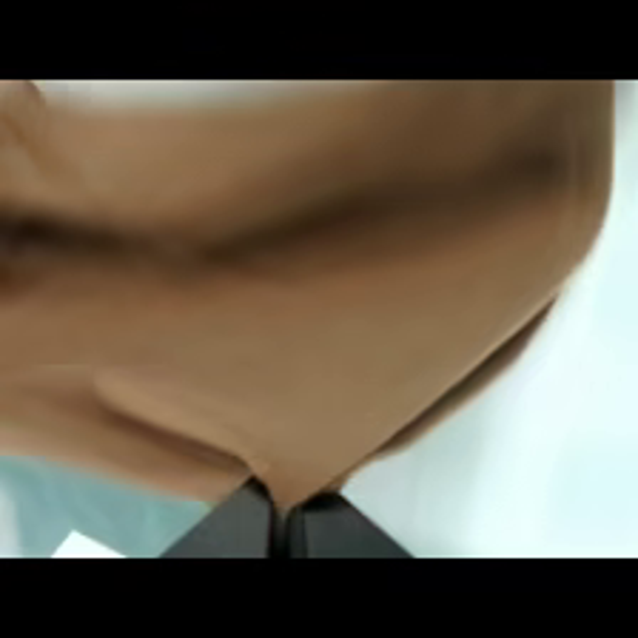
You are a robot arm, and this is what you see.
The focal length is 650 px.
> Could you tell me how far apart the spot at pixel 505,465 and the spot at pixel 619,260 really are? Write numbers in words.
five inches
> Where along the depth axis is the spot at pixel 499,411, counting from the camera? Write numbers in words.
fifteen inches
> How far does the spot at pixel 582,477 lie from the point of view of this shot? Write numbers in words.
fourteen inches
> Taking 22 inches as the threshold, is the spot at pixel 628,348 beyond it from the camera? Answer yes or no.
no
